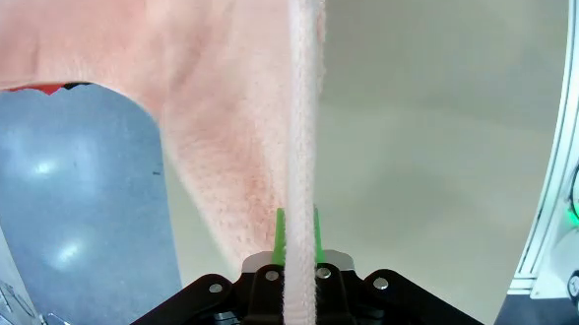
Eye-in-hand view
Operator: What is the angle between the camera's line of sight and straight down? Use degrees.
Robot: 25°
